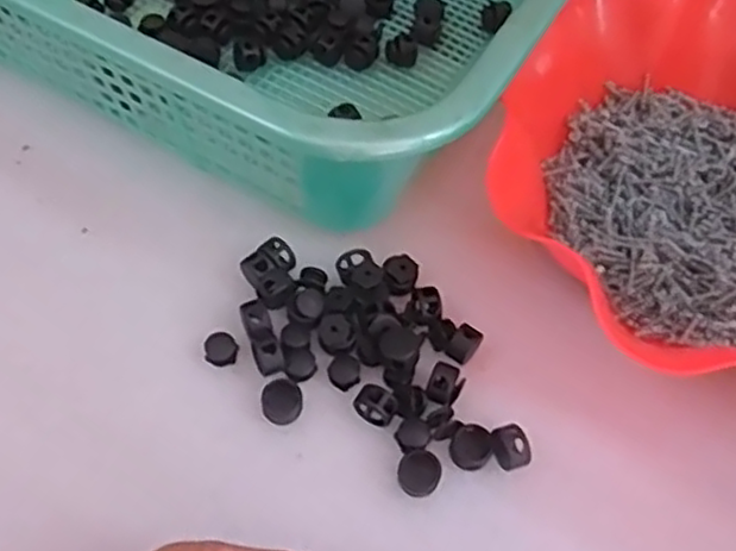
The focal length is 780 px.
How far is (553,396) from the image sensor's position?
33.4 centimetres

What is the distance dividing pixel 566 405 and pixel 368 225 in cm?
12.1

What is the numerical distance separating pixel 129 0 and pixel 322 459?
288mm

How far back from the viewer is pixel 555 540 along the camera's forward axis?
0.308m

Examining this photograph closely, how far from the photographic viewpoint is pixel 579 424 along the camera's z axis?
32.7 centimetres

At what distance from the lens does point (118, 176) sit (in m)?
0.384

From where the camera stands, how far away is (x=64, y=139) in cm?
39.8

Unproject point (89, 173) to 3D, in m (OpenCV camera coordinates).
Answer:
(-0.139, -0.051, 0.386)

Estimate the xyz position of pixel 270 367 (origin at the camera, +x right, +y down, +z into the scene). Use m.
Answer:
(-0.041, 0.038, 0.326)

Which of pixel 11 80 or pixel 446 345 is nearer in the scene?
pixel 446 345

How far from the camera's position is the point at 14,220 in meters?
0.371

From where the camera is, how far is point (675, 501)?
0.312m

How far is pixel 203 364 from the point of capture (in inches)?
13.29

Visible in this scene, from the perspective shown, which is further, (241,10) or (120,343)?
(241,10)

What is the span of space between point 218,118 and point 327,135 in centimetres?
7.1

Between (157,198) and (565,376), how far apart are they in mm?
209

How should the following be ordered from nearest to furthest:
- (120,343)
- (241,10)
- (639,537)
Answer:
(639,537) < (120,343) < (241,10)

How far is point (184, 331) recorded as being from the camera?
13.61 inches

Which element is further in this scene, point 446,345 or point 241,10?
point 241,10

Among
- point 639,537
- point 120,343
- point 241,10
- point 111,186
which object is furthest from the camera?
point 241,10

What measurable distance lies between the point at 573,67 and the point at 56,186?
26.8 cm

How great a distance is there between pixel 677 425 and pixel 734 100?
190mm

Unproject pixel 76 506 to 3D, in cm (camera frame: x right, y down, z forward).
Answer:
(-11.5, 9.1, 30.9)
